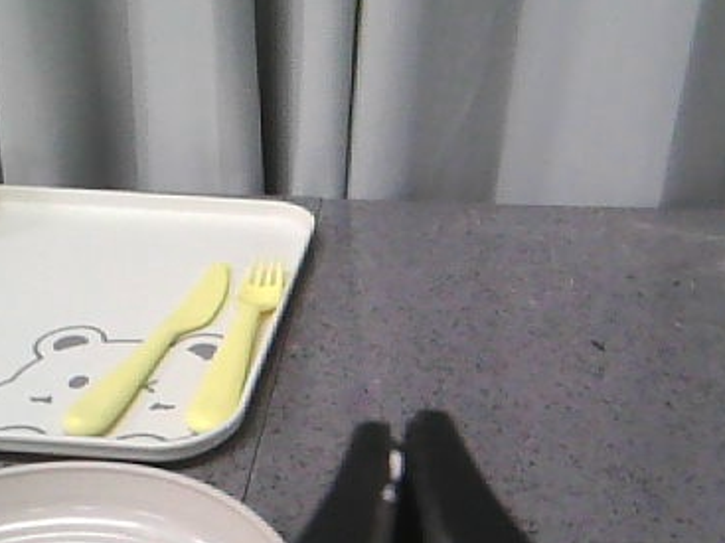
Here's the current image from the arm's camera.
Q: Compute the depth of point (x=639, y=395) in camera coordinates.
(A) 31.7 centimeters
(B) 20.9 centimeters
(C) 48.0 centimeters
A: C
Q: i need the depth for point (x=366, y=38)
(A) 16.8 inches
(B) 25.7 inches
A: B
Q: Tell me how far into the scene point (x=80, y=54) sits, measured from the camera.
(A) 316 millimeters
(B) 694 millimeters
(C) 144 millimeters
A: B
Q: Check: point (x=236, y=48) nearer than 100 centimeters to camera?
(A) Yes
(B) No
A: A
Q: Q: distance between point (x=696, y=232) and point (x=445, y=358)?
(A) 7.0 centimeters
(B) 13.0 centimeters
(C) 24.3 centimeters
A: C
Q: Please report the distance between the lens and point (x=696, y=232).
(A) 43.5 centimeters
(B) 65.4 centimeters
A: B
